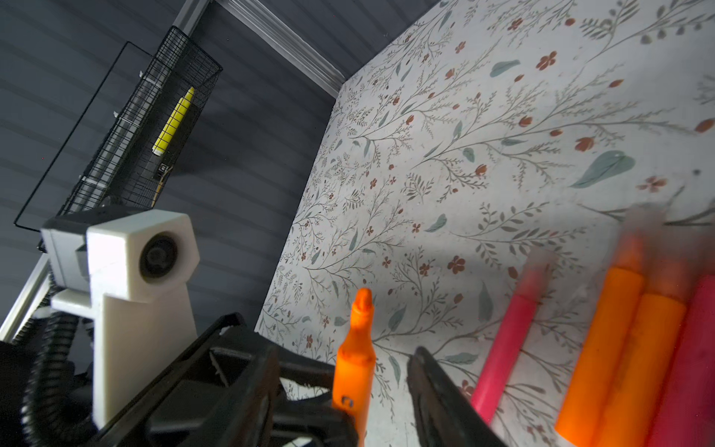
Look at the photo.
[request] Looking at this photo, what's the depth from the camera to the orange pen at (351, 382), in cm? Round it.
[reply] 9 cm.
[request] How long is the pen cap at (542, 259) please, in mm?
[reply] 36 mm.
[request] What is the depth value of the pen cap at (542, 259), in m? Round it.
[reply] 0.18 m.
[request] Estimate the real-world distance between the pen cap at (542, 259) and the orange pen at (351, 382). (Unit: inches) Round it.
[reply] 6 in.
